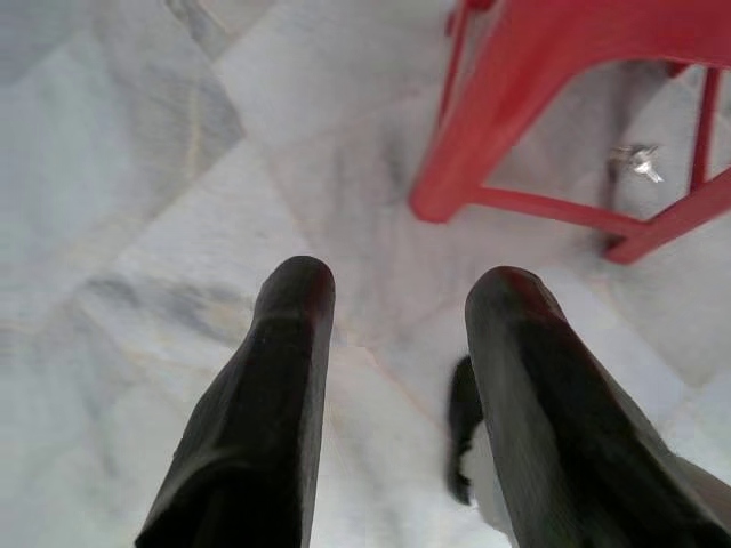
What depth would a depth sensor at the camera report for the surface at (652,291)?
Roughly 65.0 centimetres from the viewpoint.
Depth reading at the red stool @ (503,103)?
Depth: 35.7 centimetres.
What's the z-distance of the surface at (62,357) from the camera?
Close to 65.4 centimetres.
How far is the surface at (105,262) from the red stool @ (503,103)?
About 58.4 centimetres apart.
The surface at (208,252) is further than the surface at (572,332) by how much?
Close to 58.5 centimetres.
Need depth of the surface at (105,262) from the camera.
I'd estimate 66.7 centimetres.
